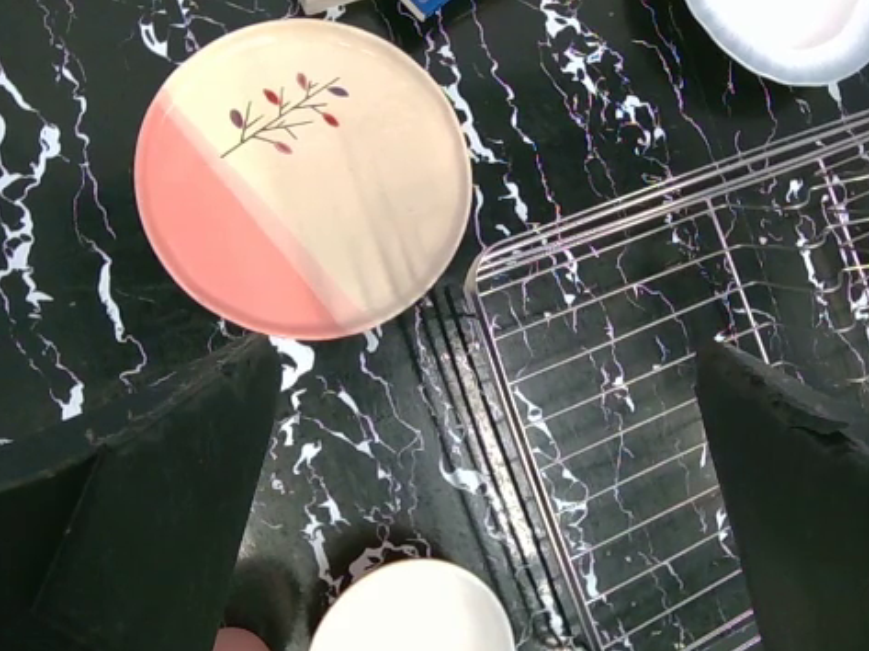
Moving the pink-and-cream plate at column 305, row 171 toward the dish rack at column 787, row 251: is that a move to the left or to the right in this view?
right
Does the pink-and-cream plate at column 305, row 171 measure less than 90 mm in width? Write 1 for yes and 0 for no.
0
